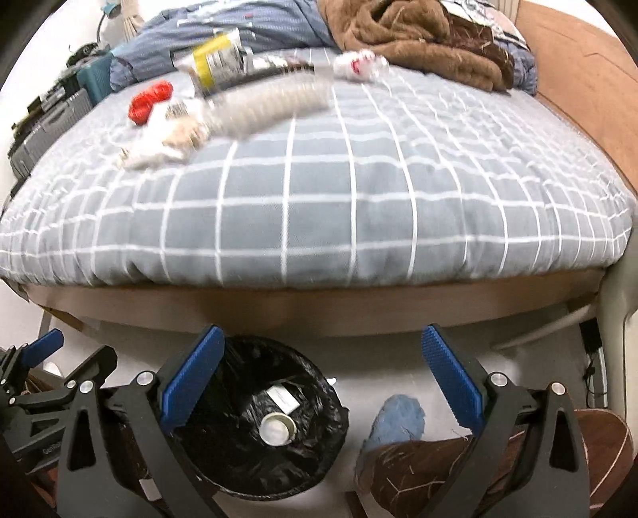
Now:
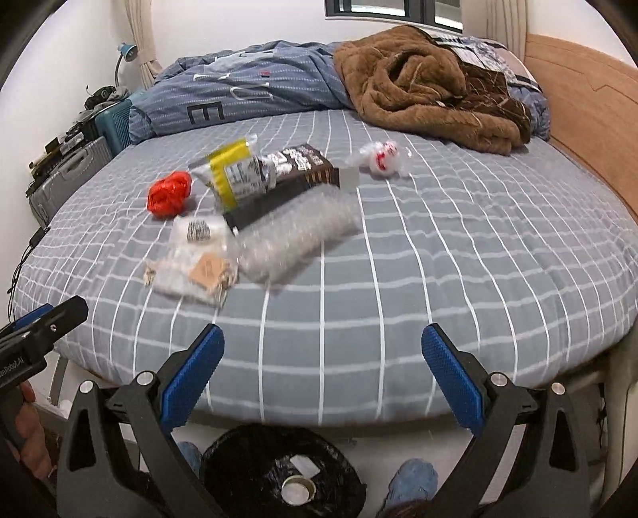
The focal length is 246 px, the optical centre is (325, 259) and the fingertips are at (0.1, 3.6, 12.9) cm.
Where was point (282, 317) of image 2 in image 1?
[249, 155]
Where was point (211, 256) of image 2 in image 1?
[186, 123]
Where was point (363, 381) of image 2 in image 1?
[332, 213]
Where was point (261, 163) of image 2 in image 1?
[241, 51]
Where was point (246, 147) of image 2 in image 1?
[228, 40]
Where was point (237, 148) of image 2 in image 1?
[219, 42]
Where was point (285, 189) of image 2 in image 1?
[261, 76]
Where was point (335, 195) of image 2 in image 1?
[309, 79]
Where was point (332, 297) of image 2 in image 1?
[300, 143]
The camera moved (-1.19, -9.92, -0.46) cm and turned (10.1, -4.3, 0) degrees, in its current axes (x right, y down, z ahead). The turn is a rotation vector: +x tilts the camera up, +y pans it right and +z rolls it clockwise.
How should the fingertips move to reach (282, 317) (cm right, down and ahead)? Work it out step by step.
Same point in image 1: (249, 155)
Lens distortion: too large to triangulate
Estimated depth ≈ 20.1 cm
Right of the camera ≈ -3.6 cm
Down from the camera ≈ 4.9 cm
Offset = (right, down, depth) - fingertips = (-3.6, 4.9, 20.1) - (0.1, 3.6, 12.9) = (-3.7, 1.3, 7.2) cm
Between the fingers? no
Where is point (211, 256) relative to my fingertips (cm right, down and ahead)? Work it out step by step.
Same point in image 1: (186, 123)
Lens distortion: too large to triangulate
Estimated depth ≈ 23.0 cm
Right of the camera ≈ -11.4 cm
Down from the camera ≈ -0.3 cm
Offset = (right, down, depth) - fingertips = (-11.4, -0.3, 23.0) - (0.1, 3.6, 12.9) = (-11.5, -3.9, 10.1) cm
Between the fingers? no
